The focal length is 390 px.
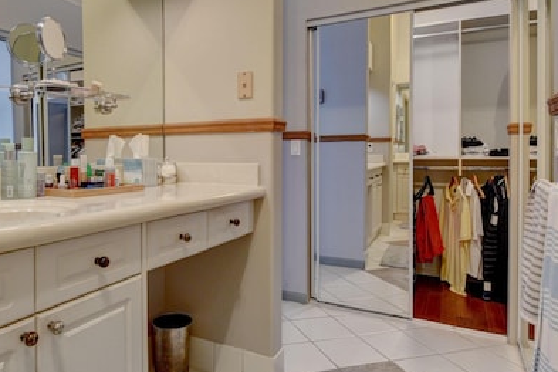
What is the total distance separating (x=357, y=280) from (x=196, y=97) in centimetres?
202

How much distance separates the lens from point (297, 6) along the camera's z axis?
260 cm

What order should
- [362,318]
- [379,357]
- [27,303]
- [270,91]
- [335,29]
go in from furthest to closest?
[335,29], [362,318], [379,357], [270,91], [27,303]

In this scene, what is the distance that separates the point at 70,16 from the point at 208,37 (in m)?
0.62

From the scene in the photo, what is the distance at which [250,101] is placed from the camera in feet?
5.73

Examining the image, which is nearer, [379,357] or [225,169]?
[225,169]

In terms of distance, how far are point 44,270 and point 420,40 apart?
3.13 metres

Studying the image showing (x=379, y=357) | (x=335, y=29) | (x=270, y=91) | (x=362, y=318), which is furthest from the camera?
(x=335, y=29)

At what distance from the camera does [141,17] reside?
189cm

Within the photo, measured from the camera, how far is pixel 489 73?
3099mm

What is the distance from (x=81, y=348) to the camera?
3.13ft

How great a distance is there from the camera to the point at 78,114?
173 cm

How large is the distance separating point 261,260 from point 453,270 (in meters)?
1.78

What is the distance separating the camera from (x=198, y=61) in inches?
72.3

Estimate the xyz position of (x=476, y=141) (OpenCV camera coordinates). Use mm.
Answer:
(1477, -360, 3174)

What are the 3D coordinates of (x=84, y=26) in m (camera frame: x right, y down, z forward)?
(-0.91, -0.75, 1.69)

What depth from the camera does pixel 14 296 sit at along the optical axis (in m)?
0.78

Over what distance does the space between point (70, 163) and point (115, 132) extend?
339 millimetres

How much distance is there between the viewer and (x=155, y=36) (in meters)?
1.91

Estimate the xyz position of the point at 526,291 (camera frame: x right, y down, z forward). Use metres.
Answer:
(0.63, 0.27, 1.13)

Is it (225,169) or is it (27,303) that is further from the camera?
(225,169)

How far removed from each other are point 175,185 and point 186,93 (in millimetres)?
459

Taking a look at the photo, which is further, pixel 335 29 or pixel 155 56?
pixel 335 29
